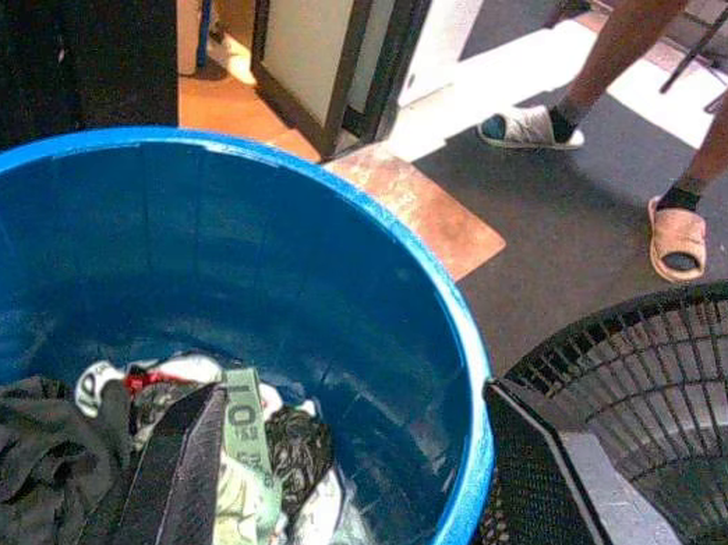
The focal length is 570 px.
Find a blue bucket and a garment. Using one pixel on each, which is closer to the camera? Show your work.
Blue bucket: pixel (120, 244), depth ≈ 39.3 cm
Garment: pixel (300, 439), depth ≈ 45.9 cm
Compare the depths: 39.3 < 45.9
Closer to the camera: blue bucket
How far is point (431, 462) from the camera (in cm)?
32.6
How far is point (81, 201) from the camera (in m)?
0.35
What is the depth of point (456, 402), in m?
0.29
